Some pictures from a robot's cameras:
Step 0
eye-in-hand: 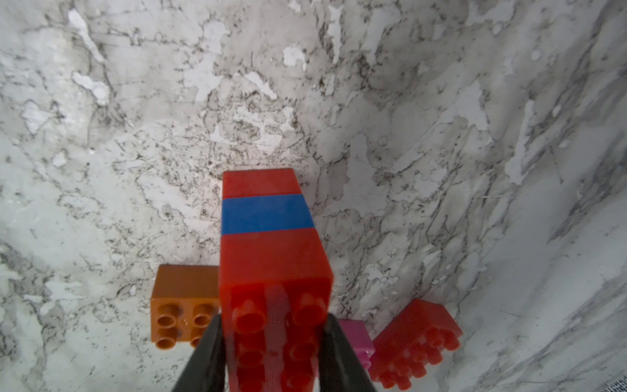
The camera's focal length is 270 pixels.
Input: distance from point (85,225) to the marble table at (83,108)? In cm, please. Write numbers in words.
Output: five centimetres
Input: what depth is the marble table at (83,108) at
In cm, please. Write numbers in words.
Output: eight centimetres
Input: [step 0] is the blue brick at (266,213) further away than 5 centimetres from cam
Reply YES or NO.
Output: YES
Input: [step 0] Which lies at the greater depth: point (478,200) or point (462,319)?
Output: point (462,319)
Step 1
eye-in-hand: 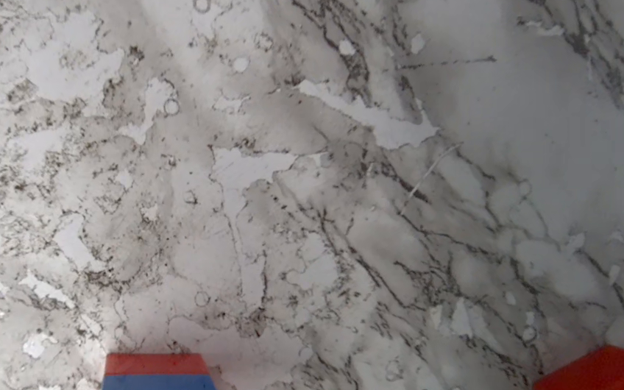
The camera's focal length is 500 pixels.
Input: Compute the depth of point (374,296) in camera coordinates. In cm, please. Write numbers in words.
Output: seventeen centimetres
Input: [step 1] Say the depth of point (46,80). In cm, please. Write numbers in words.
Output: thirteen centimetres
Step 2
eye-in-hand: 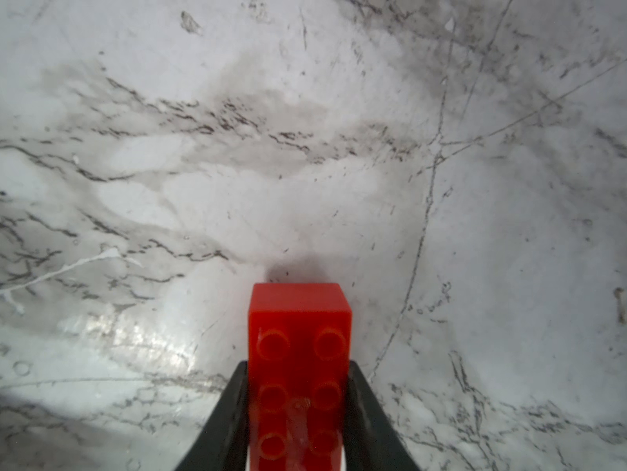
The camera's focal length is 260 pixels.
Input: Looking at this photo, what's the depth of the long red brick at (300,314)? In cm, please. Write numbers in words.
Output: eight centimetres
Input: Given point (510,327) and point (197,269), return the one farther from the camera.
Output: point (510,327)
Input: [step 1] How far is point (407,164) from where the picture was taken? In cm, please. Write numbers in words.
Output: seventeen centimetres
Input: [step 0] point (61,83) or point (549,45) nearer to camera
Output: point (61,83)
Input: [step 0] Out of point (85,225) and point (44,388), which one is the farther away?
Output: point (44,388)
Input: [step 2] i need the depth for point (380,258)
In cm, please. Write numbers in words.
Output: eleven centimetres
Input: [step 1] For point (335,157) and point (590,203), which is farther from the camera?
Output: point (590,203)
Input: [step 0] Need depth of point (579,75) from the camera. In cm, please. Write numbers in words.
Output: fourteen centimetres
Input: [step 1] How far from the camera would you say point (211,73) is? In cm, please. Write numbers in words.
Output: fifteen centimetres
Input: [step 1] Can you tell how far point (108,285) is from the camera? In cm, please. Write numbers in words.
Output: fourteen centimetres
